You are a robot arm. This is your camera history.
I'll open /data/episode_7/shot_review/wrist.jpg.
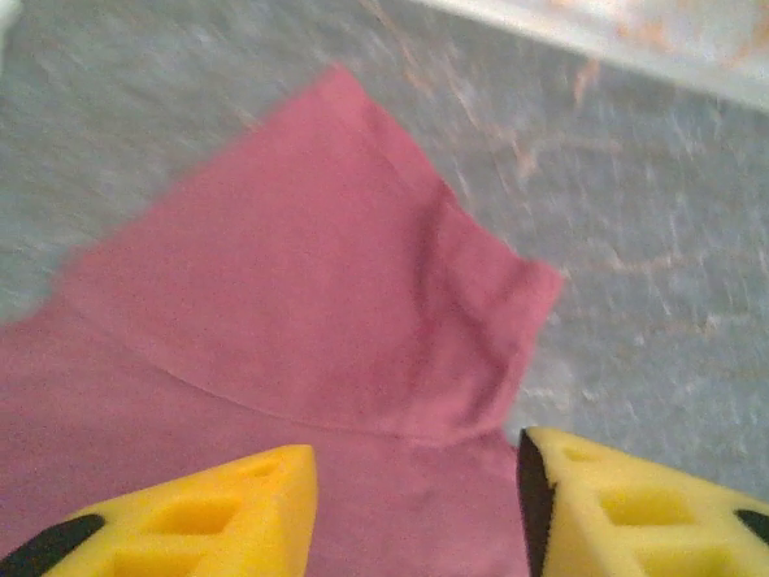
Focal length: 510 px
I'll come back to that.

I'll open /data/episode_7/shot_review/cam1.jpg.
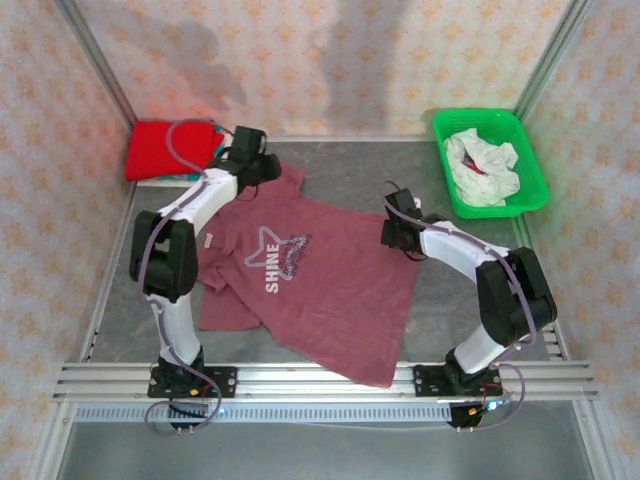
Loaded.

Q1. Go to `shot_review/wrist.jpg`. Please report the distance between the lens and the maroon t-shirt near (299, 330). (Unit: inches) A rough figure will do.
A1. 9

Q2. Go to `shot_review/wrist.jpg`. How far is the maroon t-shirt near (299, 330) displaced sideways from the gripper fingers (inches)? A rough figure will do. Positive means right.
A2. -2

